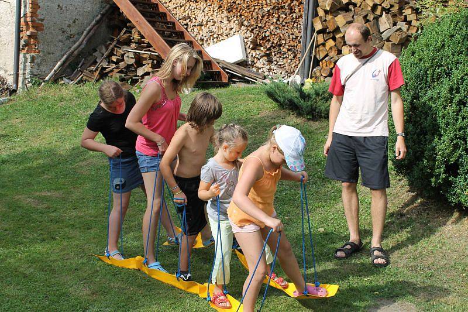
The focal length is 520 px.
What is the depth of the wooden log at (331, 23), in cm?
903.1
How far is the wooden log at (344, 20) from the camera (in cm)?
879.7
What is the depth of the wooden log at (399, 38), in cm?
819.5
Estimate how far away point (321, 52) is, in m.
9.41
